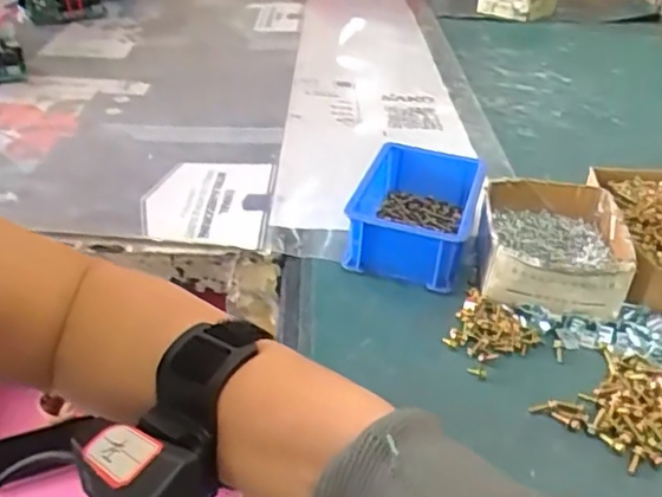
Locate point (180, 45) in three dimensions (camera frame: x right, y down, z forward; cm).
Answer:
(-22.8, -30.7, 104.7)

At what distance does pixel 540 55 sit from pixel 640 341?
2.268 ft

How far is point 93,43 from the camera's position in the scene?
1.016 meters

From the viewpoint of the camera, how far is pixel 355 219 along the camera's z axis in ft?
1.751

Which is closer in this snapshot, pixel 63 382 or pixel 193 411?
pixel 193 411

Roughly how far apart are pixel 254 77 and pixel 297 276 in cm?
44.4

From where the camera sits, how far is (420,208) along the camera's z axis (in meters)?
0.635

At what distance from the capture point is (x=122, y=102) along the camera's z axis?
0.819m

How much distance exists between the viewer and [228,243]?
0.588 m

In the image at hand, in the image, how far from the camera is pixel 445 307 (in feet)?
1.742

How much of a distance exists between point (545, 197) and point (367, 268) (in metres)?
0.171

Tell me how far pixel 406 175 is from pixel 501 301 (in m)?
0.168

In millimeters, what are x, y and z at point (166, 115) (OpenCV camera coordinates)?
(-192, -154, 804)

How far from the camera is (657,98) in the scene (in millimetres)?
917

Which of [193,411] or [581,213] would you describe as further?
[581,213]

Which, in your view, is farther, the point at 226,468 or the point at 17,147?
the point at 17,147

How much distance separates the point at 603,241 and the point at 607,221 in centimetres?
3.5

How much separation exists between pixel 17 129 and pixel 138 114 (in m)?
0.131

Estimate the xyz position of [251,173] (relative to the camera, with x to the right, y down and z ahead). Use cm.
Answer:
(-8.0, -7.5, 69.1)

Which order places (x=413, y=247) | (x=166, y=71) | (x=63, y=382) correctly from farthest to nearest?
1. (x=166, y=71)
2. (x=413, y=247)
3. (x=63, y=382)

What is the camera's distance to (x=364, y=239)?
1.782 feet

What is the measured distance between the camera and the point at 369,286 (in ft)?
1.821

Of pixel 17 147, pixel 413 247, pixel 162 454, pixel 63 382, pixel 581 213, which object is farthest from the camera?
pixel 17 147
